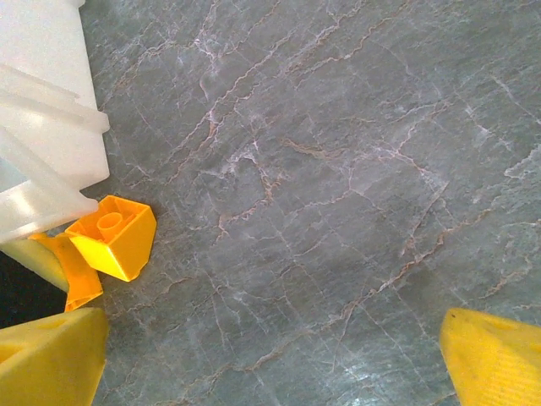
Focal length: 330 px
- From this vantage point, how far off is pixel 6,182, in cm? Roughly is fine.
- Approx. 23 cm
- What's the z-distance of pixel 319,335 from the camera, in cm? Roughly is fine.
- Approx. 15 cm
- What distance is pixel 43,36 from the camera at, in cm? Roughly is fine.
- Approx. 18 cm
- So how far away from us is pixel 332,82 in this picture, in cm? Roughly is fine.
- Approx. 16 cm
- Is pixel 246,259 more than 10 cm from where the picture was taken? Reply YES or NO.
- YES
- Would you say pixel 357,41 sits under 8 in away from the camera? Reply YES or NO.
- YES
